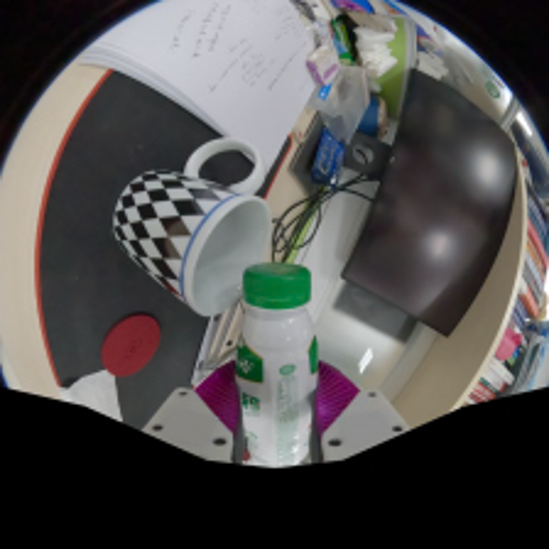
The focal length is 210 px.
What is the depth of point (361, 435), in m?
0.060
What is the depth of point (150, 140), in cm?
11.3
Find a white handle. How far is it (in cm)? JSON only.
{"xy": [221, 162], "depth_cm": 19.1}
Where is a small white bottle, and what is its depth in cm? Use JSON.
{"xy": [275, 368], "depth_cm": 9.8}
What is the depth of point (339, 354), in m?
0.532
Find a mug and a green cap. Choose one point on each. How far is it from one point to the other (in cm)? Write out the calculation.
Mug: at (202, 226), depth ≈ 8.7 cm
Green cap: at (278, 285), depth ≈ 9.5 cm
Difference across the image ≈ 4.2 cm
Depth difference = 9.5 - 8.7 = 0.8 cm
Straight-line distance = sqrt(difference across the image^2 + depth difference^2) = sqrt(4.2^2 + 0.8^2) = 4.3 cm
